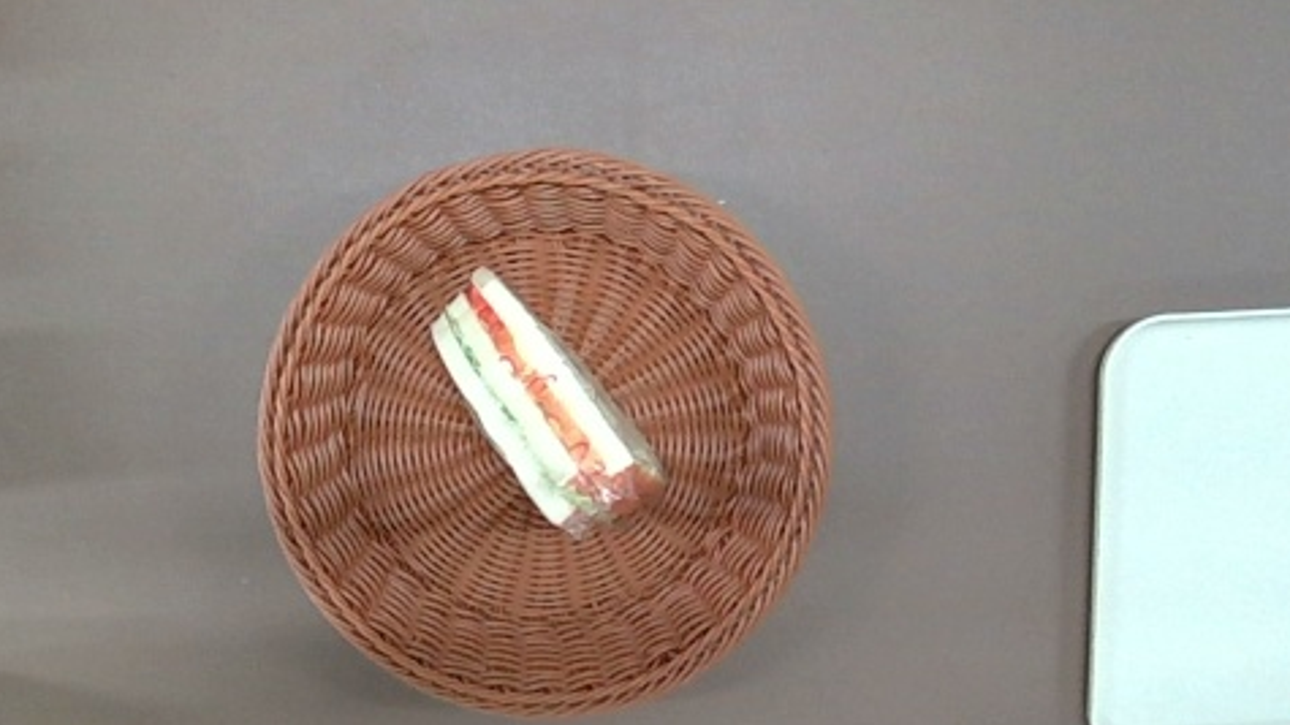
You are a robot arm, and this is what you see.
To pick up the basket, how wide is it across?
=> 11.5 in
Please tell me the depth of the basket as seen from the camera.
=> 23.3 in
